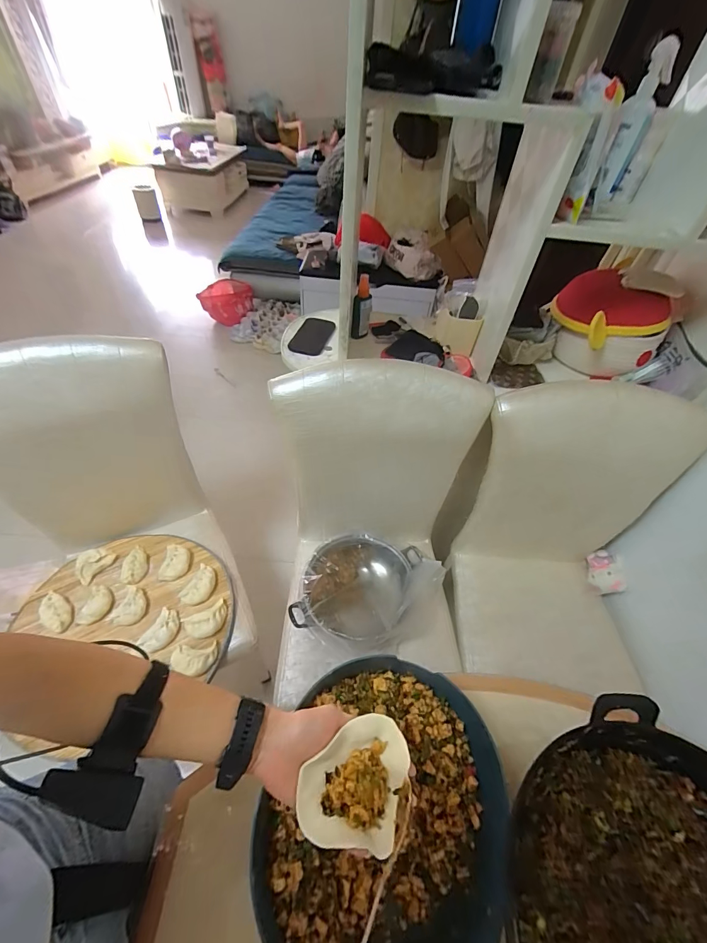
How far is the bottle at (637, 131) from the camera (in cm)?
67.5
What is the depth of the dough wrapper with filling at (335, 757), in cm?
35.9
